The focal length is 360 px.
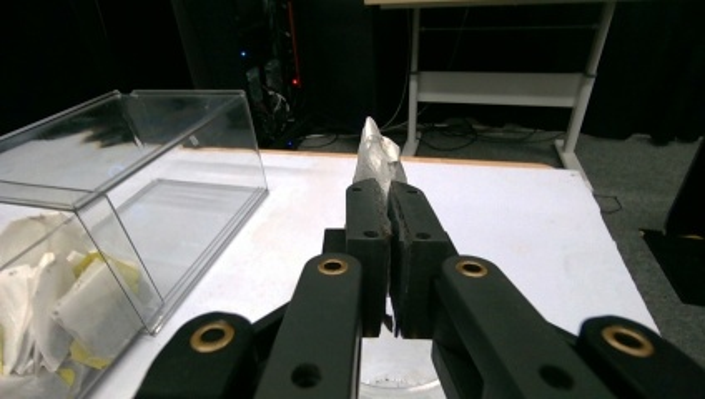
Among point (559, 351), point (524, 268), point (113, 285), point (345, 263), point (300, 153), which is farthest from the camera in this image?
point (300, 153)

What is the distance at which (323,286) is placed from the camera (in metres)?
0.066

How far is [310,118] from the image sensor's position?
6.361 ft

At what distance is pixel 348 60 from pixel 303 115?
446 mm

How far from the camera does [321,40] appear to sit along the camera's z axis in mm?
1670

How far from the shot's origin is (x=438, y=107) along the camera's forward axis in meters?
2.065

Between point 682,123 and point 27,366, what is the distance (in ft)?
7.940

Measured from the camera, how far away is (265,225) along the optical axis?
1.140 ft

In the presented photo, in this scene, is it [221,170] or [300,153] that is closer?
[221,170]

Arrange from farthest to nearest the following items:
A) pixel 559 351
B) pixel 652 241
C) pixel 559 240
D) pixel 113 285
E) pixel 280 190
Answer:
1. pixel 652 241
2. pixel 280 190
3. pixel 559 240
4. pixel 113 285
5. pixel 559 351

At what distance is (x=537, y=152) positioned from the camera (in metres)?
1.735

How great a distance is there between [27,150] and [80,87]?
3.741 ft

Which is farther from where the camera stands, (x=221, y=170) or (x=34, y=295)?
(x=221, y=170)

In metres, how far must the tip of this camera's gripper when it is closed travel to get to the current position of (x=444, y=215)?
0.243

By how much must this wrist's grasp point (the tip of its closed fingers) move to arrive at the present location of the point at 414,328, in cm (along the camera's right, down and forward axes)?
(0.5, 2.3, -3.1)

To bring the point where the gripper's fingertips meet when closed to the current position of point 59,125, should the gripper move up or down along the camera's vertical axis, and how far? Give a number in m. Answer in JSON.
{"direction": "up", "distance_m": 0.071}

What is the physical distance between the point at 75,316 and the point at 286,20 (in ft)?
6.132

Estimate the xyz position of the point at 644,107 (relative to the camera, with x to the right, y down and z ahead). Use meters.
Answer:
(1.441, -0.453, 1.767)

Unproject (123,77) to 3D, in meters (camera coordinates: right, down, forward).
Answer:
(-0.824, -0.441, 1.297)

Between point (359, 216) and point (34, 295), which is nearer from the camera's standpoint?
point (359, 216)

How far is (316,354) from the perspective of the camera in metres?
0.050

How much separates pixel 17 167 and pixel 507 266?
391mm

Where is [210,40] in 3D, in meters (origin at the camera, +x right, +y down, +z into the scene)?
(-0.539, -0.604, 1.370)

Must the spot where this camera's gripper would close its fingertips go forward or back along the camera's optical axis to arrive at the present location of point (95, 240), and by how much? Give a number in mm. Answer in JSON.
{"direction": "forward", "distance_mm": 88}

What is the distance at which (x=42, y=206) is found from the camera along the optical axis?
0.192m

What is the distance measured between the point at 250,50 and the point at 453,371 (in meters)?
1.864

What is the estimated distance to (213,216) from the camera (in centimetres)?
30.4
